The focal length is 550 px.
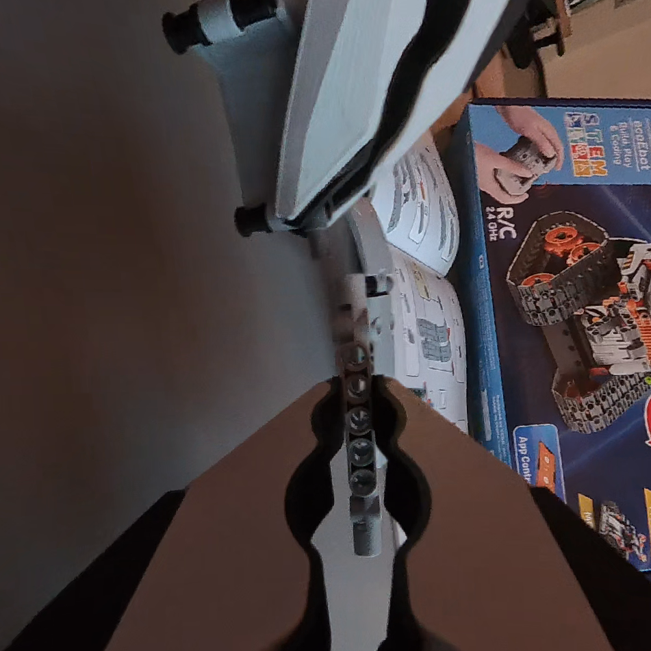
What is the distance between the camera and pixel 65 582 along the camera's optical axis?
4.52 inches

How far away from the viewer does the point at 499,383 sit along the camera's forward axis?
0.330 m

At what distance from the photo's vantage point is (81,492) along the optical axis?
0.124 m

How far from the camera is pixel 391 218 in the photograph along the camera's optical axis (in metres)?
0.294

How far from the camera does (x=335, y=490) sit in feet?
0.696

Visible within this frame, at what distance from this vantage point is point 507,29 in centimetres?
17.8

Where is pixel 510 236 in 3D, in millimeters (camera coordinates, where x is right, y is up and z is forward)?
(121, 53, 363)

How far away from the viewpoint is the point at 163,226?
170 mm

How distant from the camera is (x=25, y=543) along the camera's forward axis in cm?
11.1

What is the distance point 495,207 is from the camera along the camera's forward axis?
370 mm
